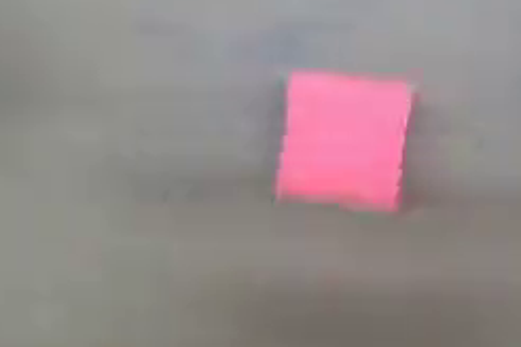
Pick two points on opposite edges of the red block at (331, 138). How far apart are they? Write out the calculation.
Real span ~ 6.2 cm
Endpoints: (284, 133), (404, 147)
Span in pixels = sqrt((404 - 284)**2 + (147 - 133)**2) = 121 px
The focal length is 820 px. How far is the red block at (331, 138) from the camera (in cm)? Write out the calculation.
Depth = focal length * real span / span in pixels = 820 * 6.2 / 121 = 42.0 cm
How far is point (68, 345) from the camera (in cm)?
53.4
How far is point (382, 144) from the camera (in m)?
0.419
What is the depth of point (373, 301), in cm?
52.6
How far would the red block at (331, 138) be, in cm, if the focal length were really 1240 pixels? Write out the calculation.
Depth = focal length * real span / span in pixels = 1240 * 6.2 / 121 = 63.5 cm
